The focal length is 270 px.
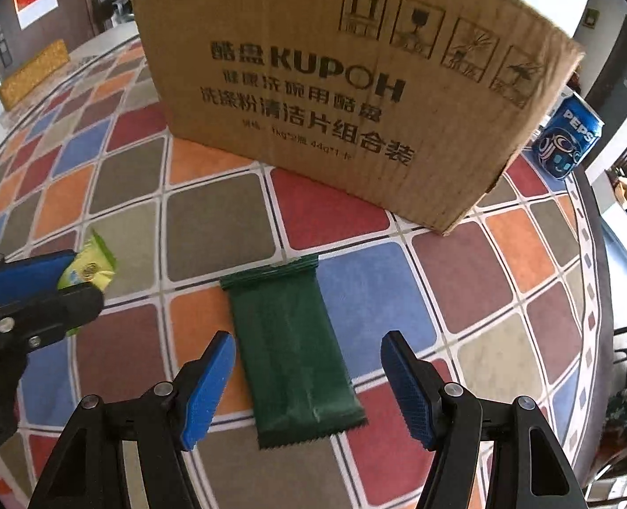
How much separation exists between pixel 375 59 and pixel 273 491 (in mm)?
202

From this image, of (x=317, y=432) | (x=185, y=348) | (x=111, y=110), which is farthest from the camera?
(x=111, y=110)

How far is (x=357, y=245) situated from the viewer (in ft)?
0.534

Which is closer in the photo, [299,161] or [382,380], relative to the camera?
[382,380]

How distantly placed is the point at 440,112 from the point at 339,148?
0.202 ft

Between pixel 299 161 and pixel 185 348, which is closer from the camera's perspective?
pixel 185 348

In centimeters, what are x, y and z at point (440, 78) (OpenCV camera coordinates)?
(5.1, -7.1, 8.4)

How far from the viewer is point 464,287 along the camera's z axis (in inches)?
6.15

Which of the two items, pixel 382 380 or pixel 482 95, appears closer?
pixel 482 95

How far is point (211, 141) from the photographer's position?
18.4 centimetres

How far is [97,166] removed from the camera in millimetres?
182

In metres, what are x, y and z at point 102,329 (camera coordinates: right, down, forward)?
(-0.127, 0.045, 0.124)

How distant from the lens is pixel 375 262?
15.9 cm

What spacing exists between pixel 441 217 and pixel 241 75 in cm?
14.2

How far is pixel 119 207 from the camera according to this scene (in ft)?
0.534

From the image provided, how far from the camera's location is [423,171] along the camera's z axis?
0.431 ft

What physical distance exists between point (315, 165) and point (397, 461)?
17.8 cm

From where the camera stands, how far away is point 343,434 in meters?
0.114

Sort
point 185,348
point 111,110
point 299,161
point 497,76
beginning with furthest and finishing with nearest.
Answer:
point 111,110, point 299,161, point 185,348, point 497,76

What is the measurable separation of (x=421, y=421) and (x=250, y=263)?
0.387ft

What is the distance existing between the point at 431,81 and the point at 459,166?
0.046 meters

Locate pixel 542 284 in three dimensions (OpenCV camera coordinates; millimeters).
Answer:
(185, 23, 162)

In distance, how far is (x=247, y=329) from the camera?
12.5 centimetres
